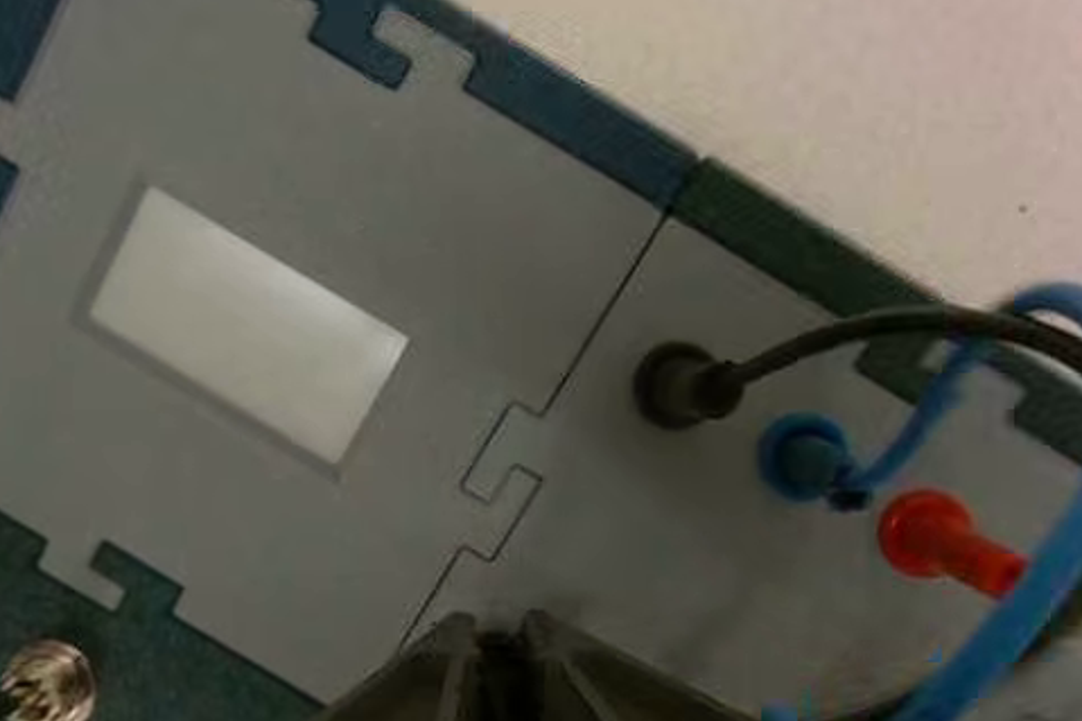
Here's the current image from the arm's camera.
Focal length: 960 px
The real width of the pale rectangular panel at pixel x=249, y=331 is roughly 2.5 cm.
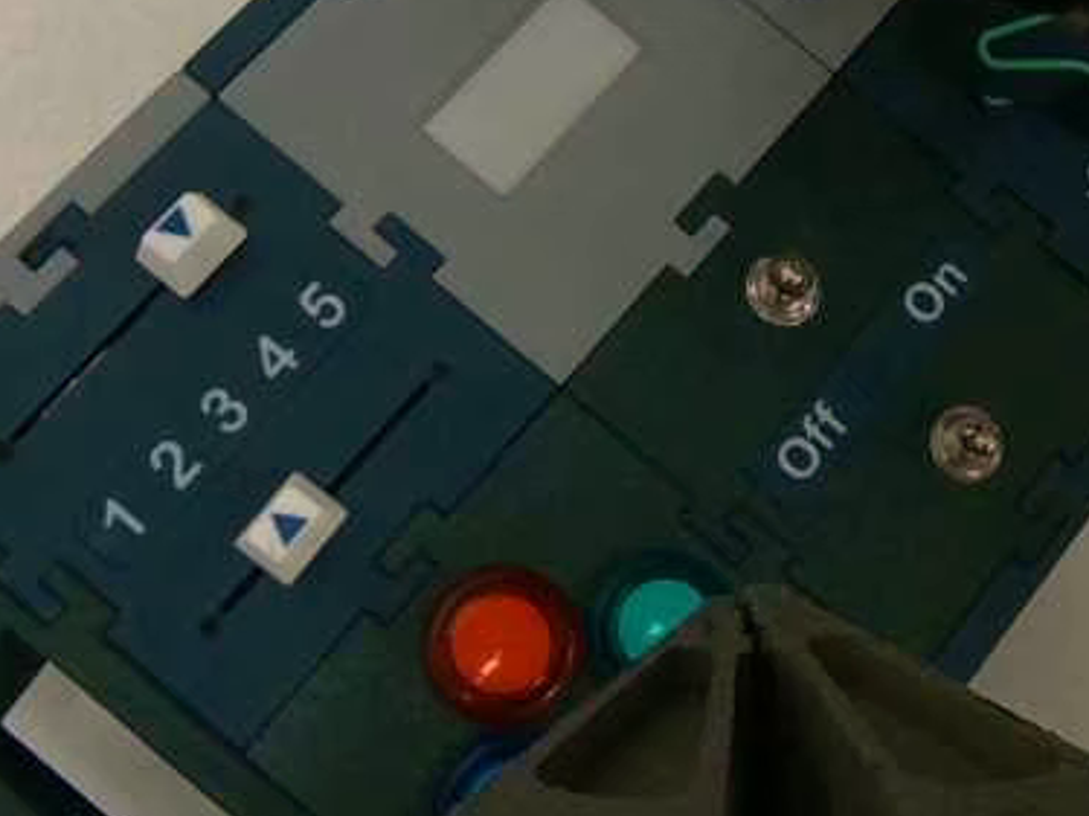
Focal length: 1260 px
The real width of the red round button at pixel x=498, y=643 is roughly 3.0 cm.
